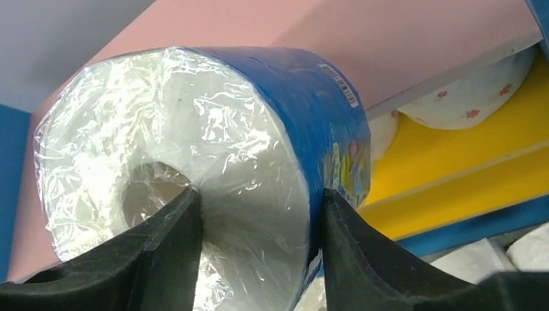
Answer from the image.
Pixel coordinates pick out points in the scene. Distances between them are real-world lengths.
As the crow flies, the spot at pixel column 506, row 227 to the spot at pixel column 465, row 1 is 34.9cm.
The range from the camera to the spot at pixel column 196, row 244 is 13.0cm.
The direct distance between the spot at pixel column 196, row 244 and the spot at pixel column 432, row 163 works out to 23.6cm.
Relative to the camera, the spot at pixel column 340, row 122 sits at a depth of 17.2cm.
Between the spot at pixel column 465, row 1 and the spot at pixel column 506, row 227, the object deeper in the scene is the spot at pixel column 506, row 227.
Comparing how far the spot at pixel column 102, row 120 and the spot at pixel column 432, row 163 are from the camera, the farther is the spot at pixel column 432, row 163.
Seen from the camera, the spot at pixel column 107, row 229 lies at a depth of 15.5cm.
